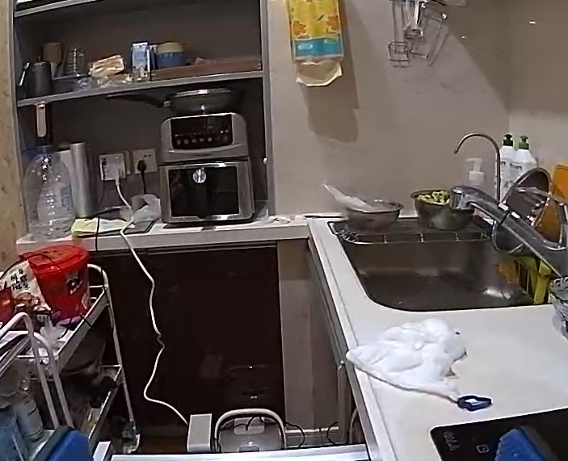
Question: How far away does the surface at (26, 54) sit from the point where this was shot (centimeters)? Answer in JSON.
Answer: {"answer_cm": 137.3}

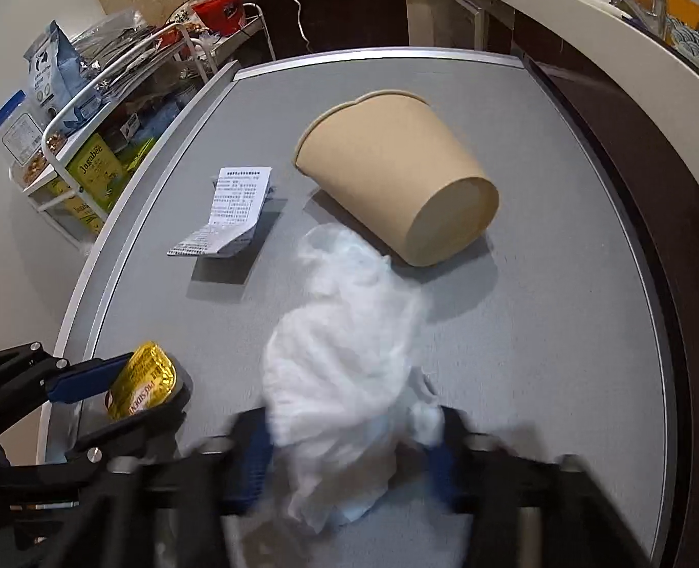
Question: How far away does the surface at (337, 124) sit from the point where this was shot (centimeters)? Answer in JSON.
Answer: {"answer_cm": 14.5}

